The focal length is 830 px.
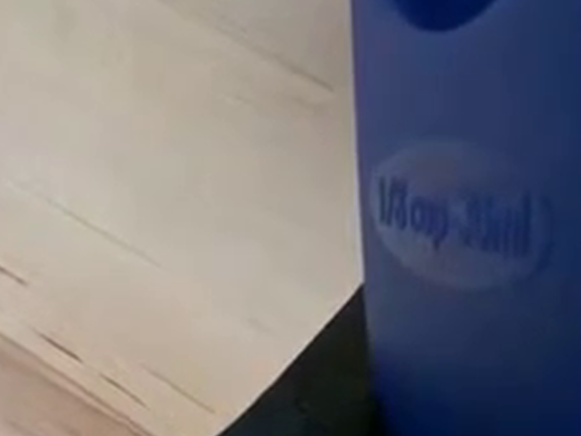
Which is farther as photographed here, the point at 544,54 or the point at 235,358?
the point at 235,358

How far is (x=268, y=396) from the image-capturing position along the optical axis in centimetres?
7.5

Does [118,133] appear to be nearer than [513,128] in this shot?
No

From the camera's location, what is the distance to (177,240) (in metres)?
0.166

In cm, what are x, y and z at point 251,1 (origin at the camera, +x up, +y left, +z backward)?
(3.7, 0.6, -14.2)

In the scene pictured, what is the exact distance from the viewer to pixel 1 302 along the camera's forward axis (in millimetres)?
188

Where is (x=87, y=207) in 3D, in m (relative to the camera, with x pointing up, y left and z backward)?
(0.002, 0.040, -0.170)

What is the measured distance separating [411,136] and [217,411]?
12.3 cm

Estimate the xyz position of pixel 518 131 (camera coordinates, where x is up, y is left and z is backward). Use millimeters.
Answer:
(6, -16, -57)

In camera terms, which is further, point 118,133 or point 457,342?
point 118,133

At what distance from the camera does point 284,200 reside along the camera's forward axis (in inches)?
6.06

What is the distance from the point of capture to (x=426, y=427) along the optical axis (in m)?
0.072

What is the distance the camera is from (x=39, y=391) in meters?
0.194

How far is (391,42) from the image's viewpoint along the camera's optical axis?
0.229 ft

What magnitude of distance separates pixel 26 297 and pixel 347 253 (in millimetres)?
75

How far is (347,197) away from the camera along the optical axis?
0.149 meters

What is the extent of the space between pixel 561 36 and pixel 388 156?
0.073 ft

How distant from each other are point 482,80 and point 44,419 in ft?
0.538

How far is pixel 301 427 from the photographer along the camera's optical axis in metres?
0.068

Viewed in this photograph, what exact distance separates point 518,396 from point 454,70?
25 millimetres
